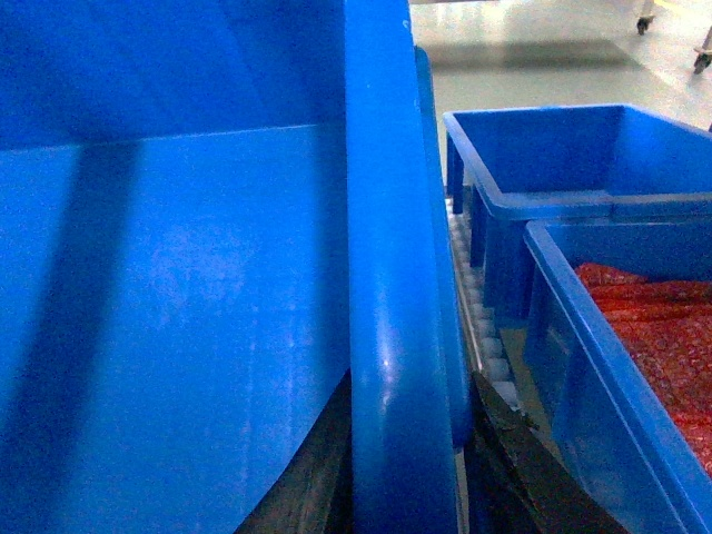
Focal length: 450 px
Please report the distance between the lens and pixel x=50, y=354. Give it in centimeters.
The camera is 25.2 centimeters from pixel x=50, y=354.
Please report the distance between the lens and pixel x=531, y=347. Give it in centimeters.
The camera is 47.6 centimeters from pixel x=531, y=347.
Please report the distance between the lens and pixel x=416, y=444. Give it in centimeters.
The camera is 7.0 centimeters from pixel x=416, y=444.
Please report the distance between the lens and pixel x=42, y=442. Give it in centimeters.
The camera is 23.2 centimeters from pixel x=42, y=442.
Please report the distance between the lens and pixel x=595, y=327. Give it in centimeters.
The camera is 29.5 centimeters from pixel x=595, y=327.
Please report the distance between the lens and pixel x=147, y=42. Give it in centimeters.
The camera is 24.5 centimeters from pixel x=147, y=42.
